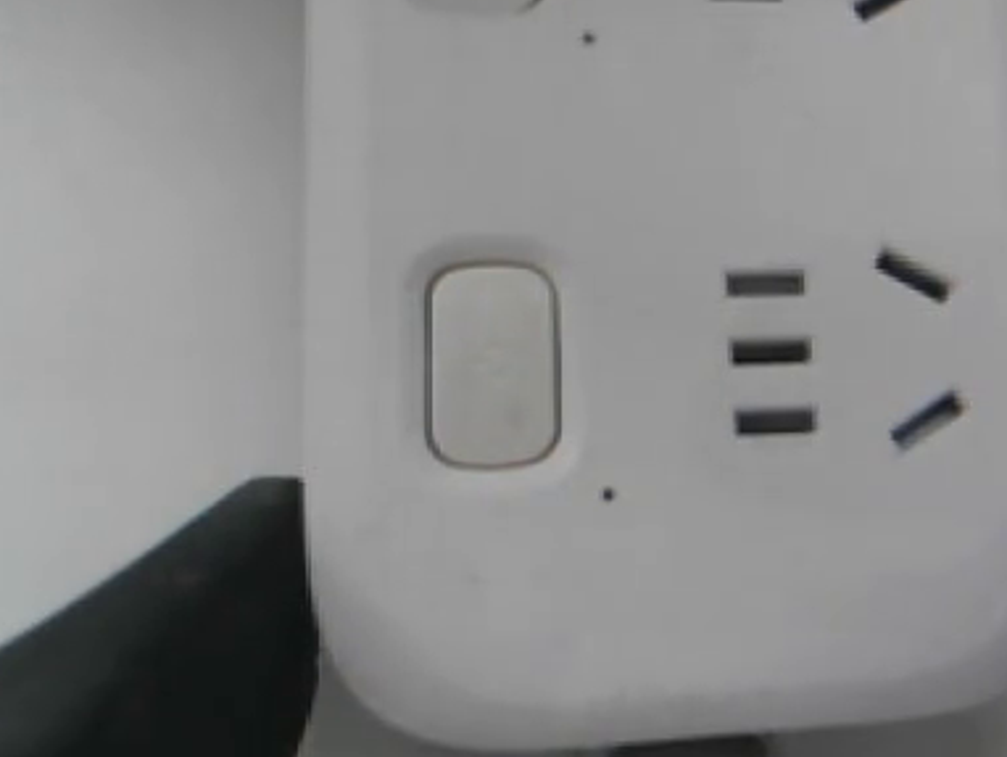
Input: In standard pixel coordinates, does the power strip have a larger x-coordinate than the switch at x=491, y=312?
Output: yes
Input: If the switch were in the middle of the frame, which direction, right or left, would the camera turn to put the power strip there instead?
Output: right
